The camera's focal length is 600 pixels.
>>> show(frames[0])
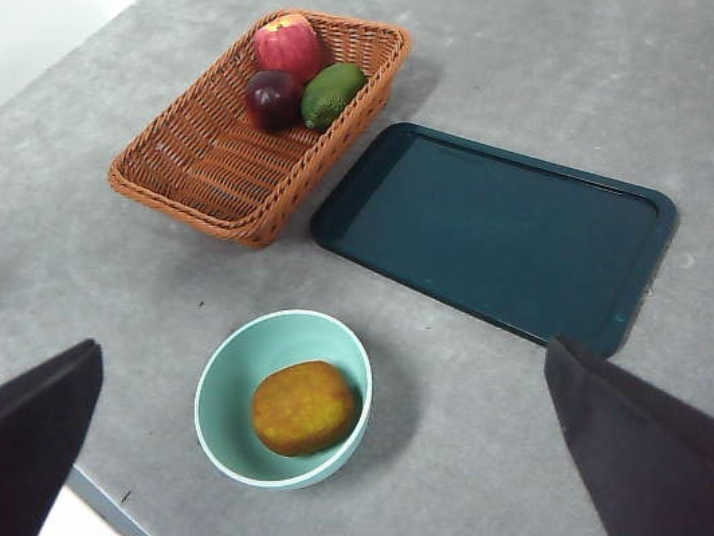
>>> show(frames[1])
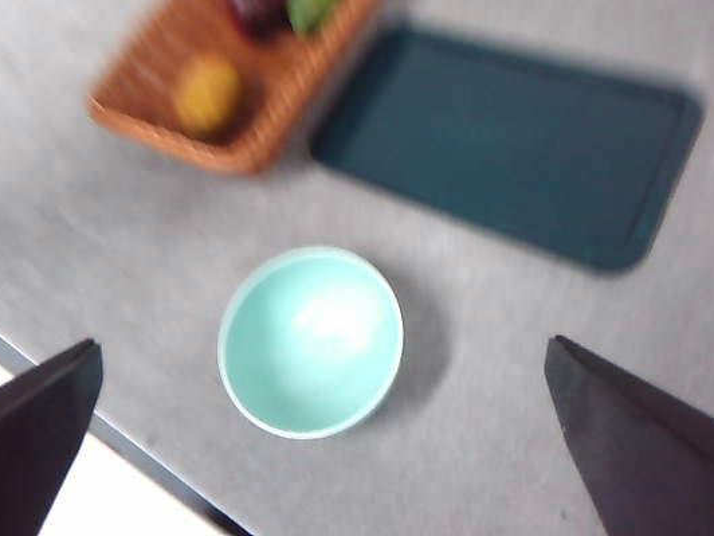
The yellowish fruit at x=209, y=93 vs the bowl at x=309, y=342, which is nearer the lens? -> bowl
